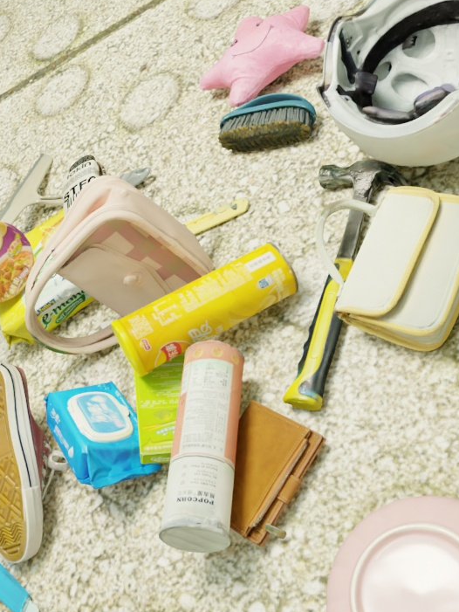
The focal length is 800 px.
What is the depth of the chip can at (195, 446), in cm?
84.0
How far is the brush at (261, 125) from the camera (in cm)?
109.7
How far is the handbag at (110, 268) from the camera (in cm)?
100.3
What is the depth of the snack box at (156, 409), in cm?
92.7
